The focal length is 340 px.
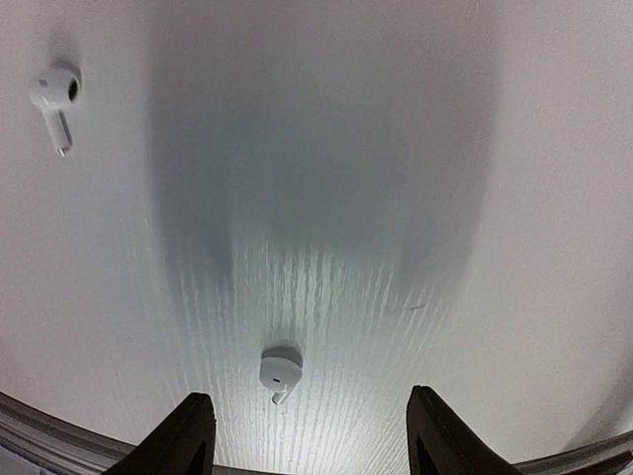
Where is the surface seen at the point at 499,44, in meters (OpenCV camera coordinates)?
(0.061, -0.062, 0.085)

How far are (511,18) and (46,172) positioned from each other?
0.577ft

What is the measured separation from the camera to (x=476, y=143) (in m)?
0.10

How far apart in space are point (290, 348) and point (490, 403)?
0.12 metres

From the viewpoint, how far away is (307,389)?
14.7 centimetres

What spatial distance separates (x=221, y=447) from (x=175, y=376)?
2.63 inches

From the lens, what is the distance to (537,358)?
5.61 inches

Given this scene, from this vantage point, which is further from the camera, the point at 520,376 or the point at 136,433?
the point at 136,433

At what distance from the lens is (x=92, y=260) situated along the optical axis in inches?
4.73

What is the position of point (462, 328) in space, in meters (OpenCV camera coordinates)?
(0.065, 0.038, 0.132)

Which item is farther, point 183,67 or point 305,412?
point 305,412

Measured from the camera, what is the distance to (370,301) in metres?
0.12

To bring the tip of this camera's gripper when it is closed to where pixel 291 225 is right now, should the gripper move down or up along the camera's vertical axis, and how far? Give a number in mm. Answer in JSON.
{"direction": "up", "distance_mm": 56}

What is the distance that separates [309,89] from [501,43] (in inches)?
2.57

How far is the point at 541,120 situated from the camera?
9.5 cm

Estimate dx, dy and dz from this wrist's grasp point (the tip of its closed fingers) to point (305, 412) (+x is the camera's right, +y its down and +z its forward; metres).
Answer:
(-0.002, 0.035, 0.062)

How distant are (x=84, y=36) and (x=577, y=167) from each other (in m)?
0.18

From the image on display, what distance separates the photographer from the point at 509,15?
80 mm

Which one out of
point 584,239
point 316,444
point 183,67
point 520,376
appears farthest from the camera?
point 316,444

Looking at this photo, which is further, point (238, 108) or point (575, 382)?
point (575, 382)

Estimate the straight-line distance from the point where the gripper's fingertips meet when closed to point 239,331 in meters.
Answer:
0.05

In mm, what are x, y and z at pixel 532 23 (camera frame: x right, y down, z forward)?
(74, -72, 81)

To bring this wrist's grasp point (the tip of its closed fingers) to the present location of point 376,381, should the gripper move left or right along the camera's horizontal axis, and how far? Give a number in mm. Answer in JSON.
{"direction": "right", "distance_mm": 31}

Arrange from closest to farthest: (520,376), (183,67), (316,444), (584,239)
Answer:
1. (183,67)
2. (584,239)
3. (520,376)
4. (316,444)

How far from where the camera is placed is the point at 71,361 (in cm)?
14.8

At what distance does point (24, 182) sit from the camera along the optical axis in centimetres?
10.5

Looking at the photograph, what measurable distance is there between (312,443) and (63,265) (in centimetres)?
15.8
